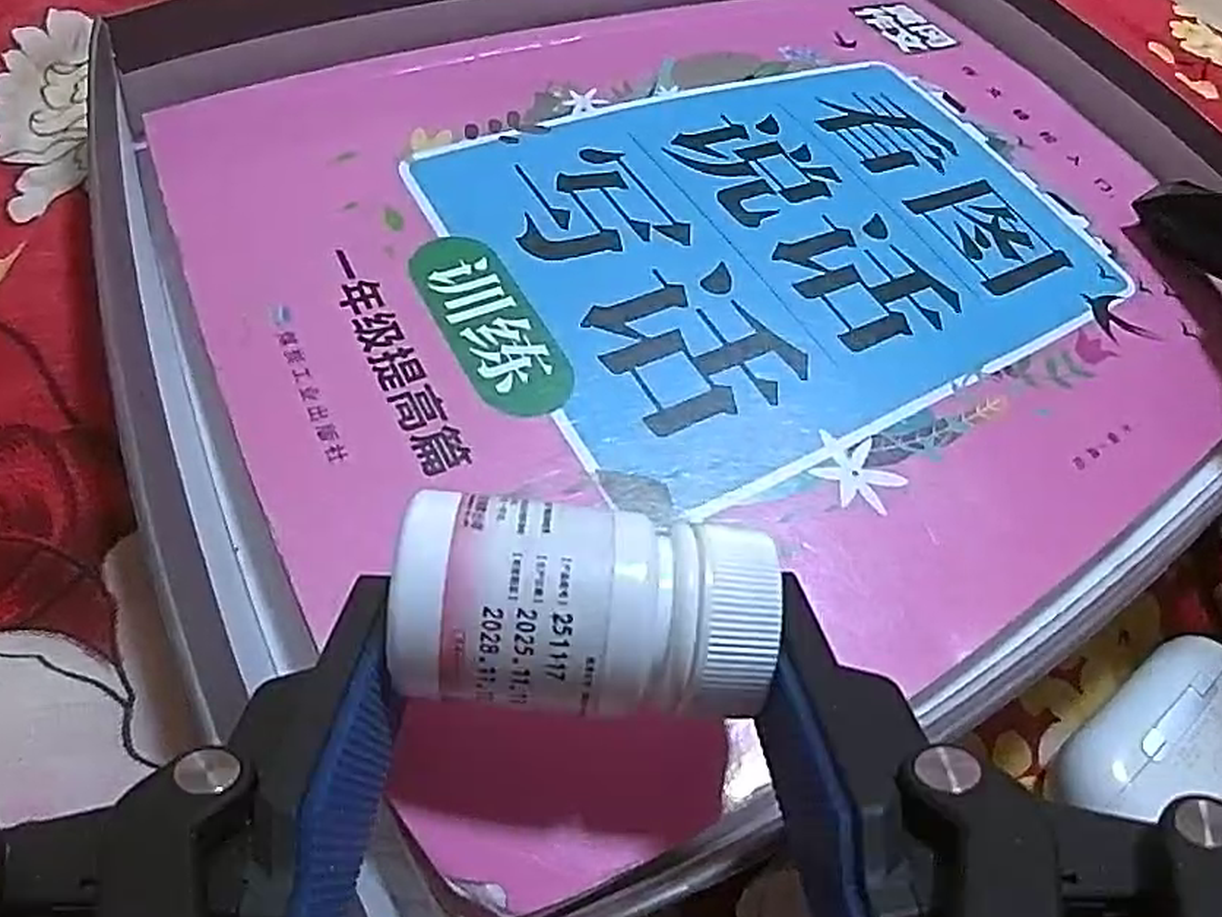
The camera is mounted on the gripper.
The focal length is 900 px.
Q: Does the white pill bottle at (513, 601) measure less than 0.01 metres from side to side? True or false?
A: False
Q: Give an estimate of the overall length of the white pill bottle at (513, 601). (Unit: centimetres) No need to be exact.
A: 5
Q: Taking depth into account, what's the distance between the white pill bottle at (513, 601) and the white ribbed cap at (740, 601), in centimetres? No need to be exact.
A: 3
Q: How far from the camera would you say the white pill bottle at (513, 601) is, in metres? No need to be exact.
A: 0.10
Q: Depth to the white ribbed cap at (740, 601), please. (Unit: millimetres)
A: 102
